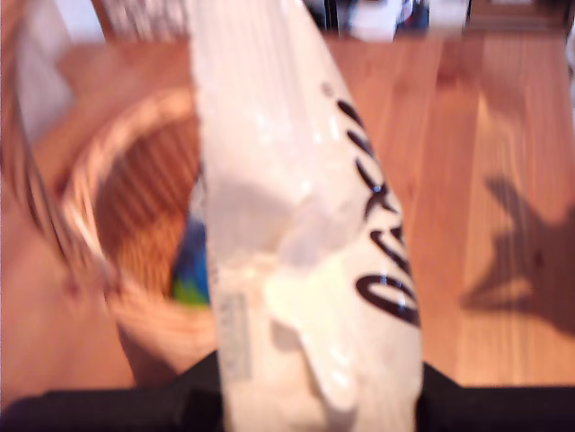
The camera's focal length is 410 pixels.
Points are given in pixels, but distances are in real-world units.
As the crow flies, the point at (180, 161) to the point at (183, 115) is 4 cm.
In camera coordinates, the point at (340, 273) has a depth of 7 cm.
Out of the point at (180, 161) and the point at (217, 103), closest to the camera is the point at (217, 103).
